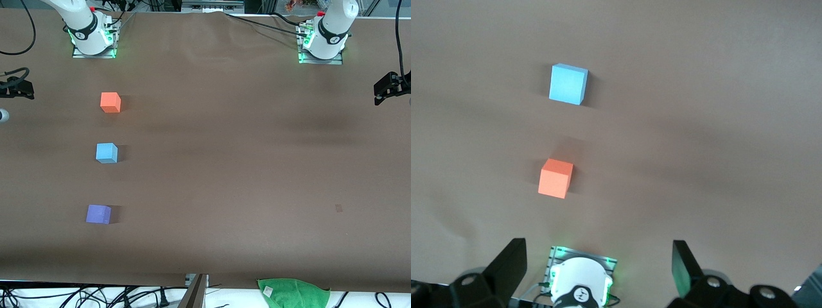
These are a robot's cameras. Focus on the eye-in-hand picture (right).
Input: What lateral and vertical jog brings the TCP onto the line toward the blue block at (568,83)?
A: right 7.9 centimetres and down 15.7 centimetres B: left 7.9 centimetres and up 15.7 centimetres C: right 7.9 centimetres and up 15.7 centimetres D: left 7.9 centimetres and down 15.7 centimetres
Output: B
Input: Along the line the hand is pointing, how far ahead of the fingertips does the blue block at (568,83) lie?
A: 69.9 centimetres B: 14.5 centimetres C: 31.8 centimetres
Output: C
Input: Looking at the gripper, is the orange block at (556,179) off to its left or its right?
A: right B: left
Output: B
